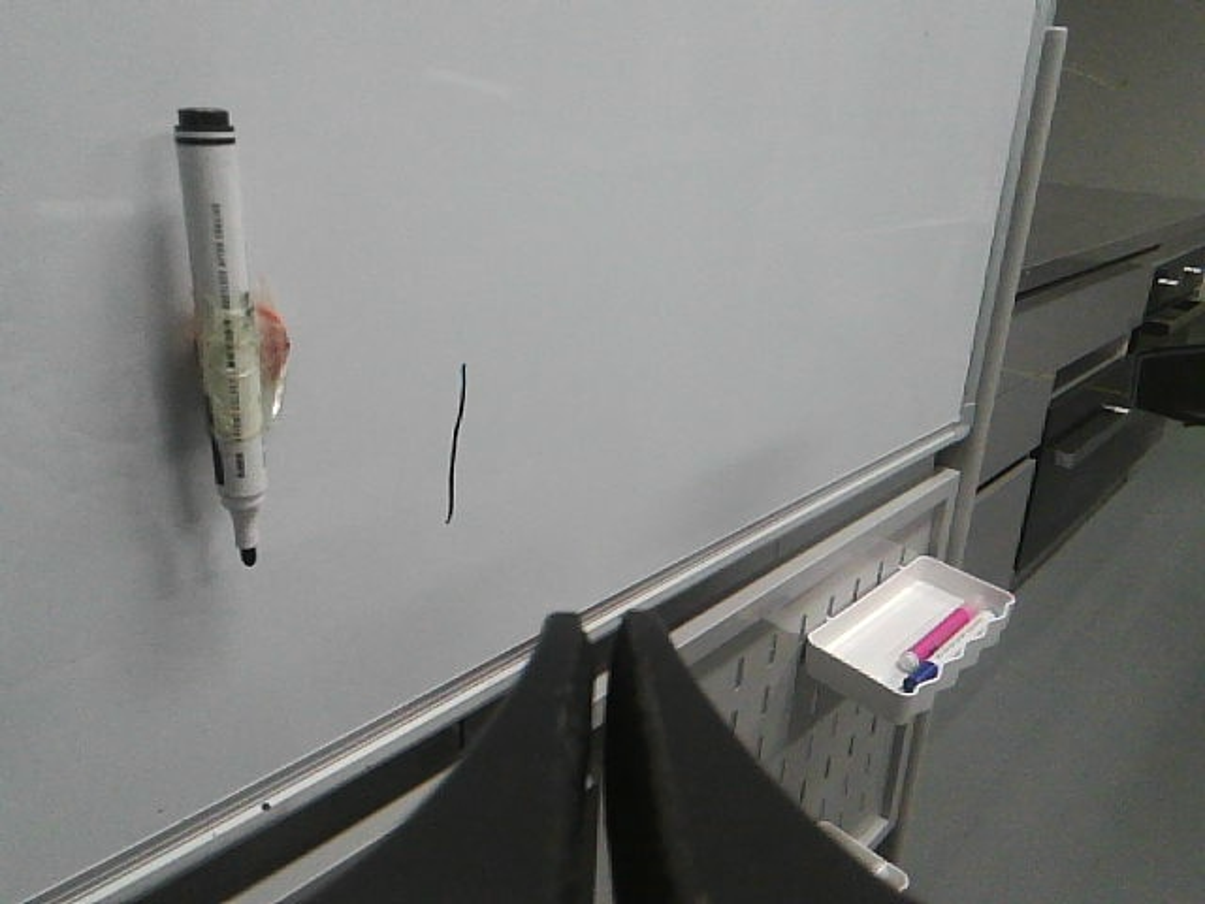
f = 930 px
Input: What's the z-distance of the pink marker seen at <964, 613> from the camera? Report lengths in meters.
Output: It's roughly 0.737 meters from the lens.
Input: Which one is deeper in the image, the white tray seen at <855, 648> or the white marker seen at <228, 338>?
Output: That would be the white tray.
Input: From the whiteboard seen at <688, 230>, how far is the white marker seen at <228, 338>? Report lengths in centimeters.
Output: Estimated: 23.1 centimeters.
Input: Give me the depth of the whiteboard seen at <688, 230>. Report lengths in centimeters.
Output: Close to 43.2 centimeters.
